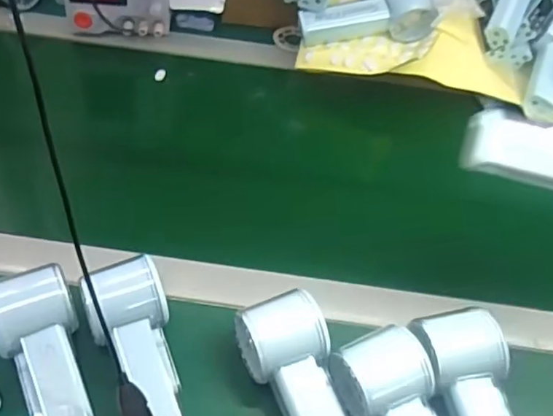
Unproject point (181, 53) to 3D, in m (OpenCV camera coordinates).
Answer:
(-0.122, -0.197, 0.704)

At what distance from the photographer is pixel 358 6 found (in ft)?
2.141

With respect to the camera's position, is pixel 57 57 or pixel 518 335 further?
pixel 57 57

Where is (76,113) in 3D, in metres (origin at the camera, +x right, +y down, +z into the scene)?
(-0.299, -0.141, 0.818)

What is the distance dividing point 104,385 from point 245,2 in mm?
547

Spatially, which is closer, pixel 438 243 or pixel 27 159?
pixel 438 243

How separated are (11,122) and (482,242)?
0.670m

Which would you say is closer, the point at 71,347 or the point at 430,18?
the point at 71,347

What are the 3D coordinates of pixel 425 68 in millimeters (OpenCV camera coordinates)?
(173, -164, 665)

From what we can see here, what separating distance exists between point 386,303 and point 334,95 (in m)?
0.284

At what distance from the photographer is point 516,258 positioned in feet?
1.936

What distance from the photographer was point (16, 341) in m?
0.402

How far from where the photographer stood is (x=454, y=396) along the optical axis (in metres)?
0.436

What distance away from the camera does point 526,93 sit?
0.715 m

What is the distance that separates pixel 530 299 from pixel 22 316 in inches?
18.39

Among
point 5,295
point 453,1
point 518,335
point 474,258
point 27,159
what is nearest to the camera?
point 5,295

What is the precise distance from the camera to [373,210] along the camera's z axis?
0.650 m

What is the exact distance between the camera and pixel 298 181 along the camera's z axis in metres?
0.663

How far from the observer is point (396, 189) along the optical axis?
64.7 centimetres

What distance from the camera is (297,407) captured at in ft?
1.356

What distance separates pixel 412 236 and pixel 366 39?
23.8 centimetres

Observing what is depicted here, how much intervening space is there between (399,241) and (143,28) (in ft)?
1.338

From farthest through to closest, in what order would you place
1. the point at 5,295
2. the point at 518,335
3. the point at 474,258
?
the point at 474,258 > the point at 518,335 > the point at 5,295
